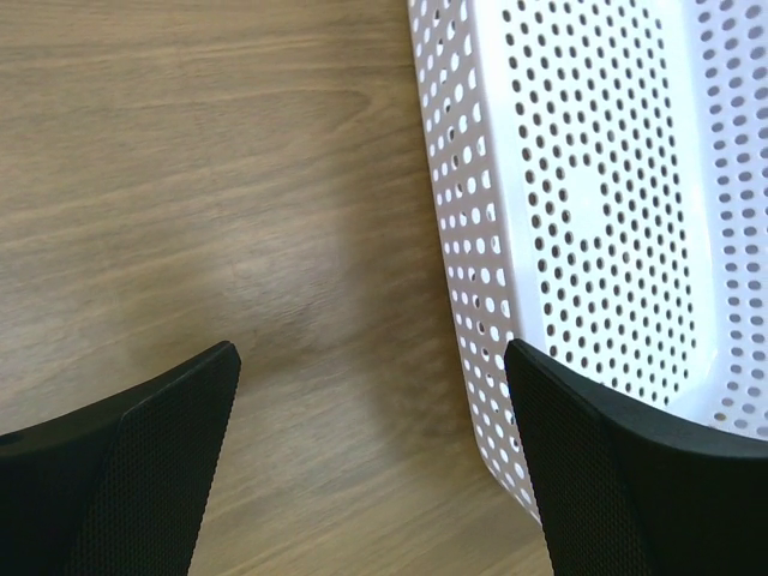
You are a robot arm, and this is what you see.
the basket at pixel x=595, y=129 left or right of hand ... right
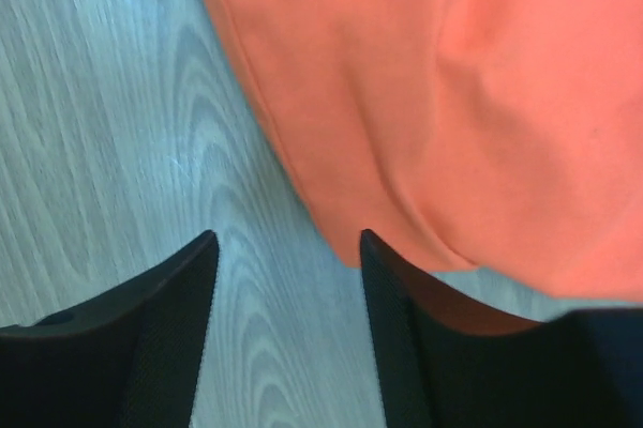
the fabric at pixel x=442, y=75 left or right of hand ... right
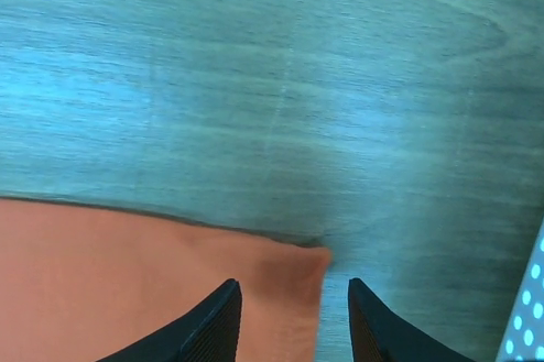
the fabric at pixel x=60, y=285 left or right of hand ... left
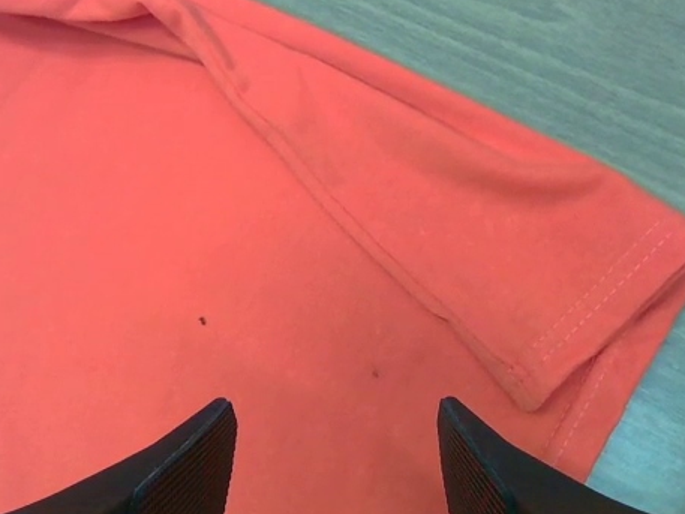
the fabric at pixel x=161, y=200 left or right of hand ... left
